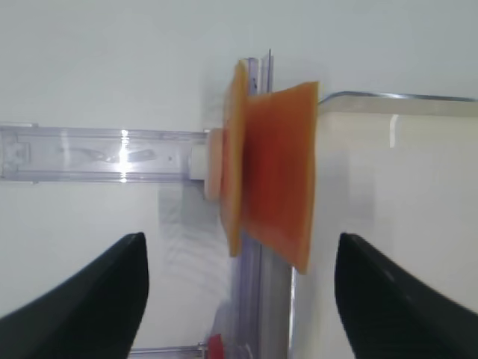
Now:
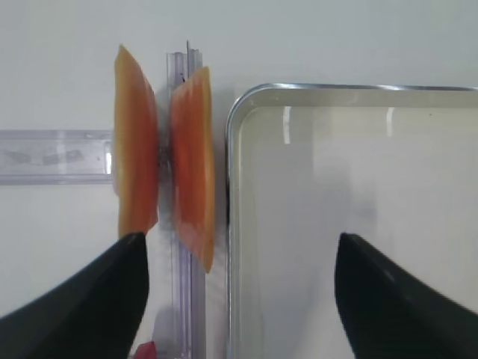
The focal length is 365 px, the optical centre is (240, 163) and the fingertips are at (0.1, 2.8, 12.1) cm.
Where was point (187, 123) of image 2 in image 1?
[279, 130]
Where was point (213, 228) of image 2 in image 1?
[310, 233]
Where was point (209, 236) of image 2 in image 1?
[306, 240]
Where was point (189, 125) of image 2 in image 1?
[284, 133]
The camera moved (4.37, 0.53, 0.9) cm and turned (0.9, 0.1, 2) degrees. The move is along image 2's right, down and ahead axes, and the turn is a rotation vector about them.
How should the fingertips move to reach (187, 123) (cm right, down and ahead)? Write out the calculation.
Same point in image 1: (279, 130)
Lens distortion: small
Without the rotation = (279, 130) rotated by (-0.9, -0.1, -2) degrees = (277, 134)
Parallax in x = 277 - 187 = 90 px
Pixels from centre = 277 - 240 = 37 px
Depth = (focal length · move right - pixels from centre · move ahead) / parallax = (365 · 4.37 - 37 · 0.9) / 90 = (1595.05 - 33.3) / 90 = 1561.75 / 90 = 17.4 cm
Right of the camera = (x - centre x) · depth / focal length = (187 - 240) · 17.4 / 365 = -2.5 cm
Down from the camera = (y - centre y) · depth / focal length = (123 - 163) · 17.4 / 365 = -1.9 cm
From the fingertips = (right, down, depth) - fingertips = (-2.5, -1.9, 17.4) - (0.1, 2.8, 12.1) = (-2.6, -4.7, 5.3) cm
Would closing now pinch that exact spot? no
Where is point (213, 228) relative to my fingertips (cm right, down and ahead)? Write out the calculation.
Same point in image 1: (310, 233)
Lens distortion: small
Without the rotation = (310, 233) rotated by (-0.9, -0.1, -2) degrees = (312, 236)
Parallax in x = 312 - 213 = 99 px
Pixels from centre = 312 - 240 = 72 px
Depth = (focal length · move right - pixels from centre · move ahead) / parallax = (365 · 4.37 - 72 · 0.9) / 99 = (1595.05 - 64.8) / 99 = 1530.25 / 99 = 15.5 cm
Right of the camera = (x - centre x) · depth / focal length = (213 - 240) · 15.5 / 365 = -1.1 cm
Down from the camera = (y - centre y) · depth / focal length = (228 - 163) · 15.5 / 365 = 2.8 cm
From the fingertips = (right, down, depth) - fingertips = (-1.1, 2.8, 15.5) - (0.1, 2.8, 12.1) = (-1.2, 0.0, 3.4) cm
Would closing now pinch that exact spot? no
